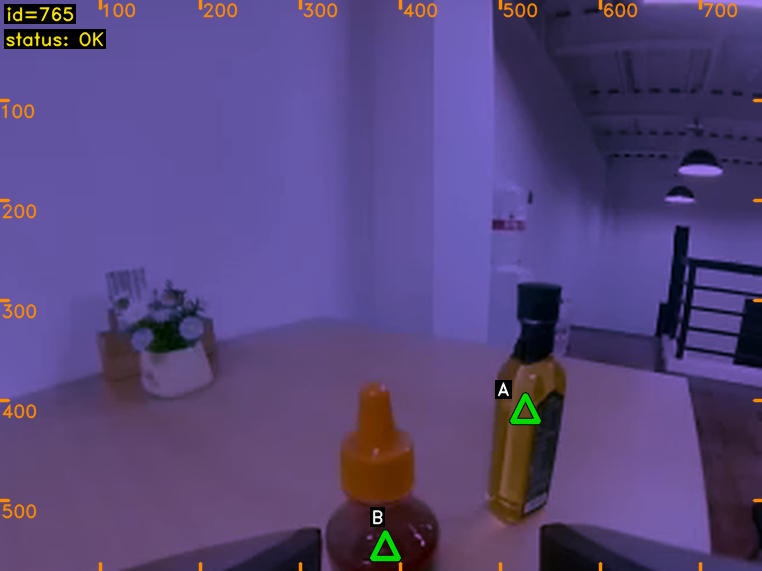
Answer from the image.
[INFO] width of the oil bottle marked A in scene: 5.1 centimeters
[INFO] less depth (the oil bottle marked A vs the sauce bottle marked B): the sauce bottle
